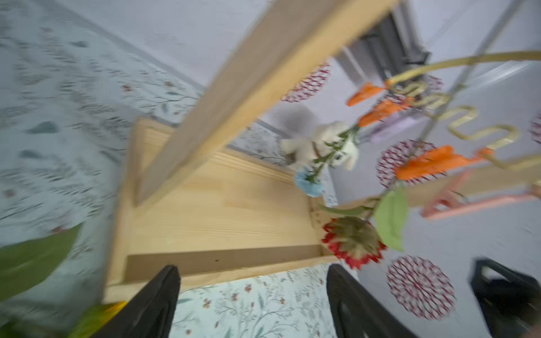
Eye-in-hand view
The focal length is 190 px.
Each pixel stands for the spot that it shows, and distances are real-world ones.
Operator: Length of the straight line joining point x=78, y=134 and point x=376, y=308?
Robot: 38.2 centimetres
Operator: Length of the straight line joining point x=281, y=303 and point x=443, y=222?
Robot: 59.7 centimetres
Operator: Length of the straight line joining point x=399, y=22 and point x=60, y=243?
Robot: 70.1 centimetres
